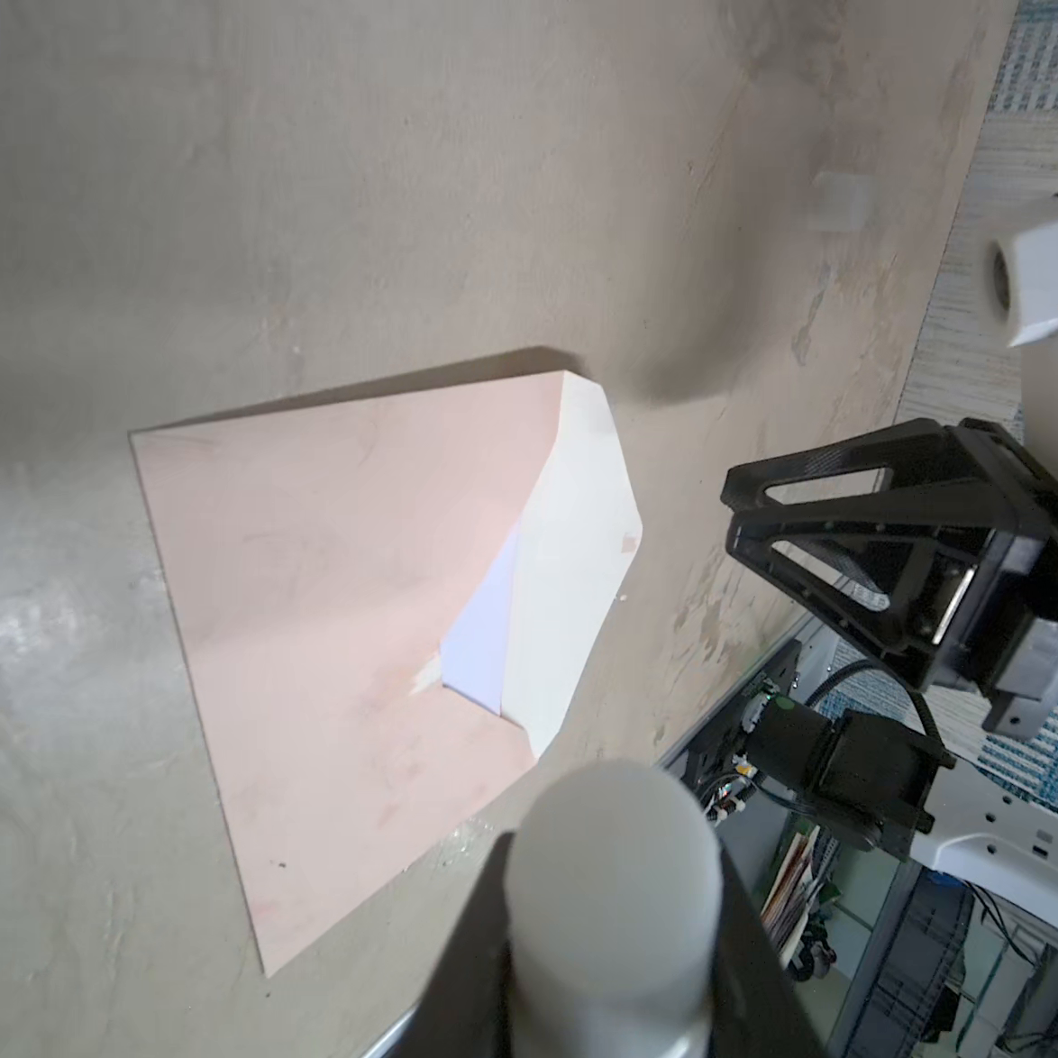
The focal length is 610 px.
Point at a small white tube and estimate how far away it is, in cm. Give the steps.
Pixel: (613, 884)
Opposite edges: (510, 921), (717, 921)
Size in pixels = 717 - 510 = 207 px
Real size ≈ 2.2 cm
Depth = focal length * real size / size in pixels = 610 * 2.2 / 207 = 6.5 cm
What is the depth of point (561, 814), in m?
0.069
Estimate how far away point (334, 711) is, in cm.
17.3
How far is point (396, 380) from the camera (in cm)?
15.4
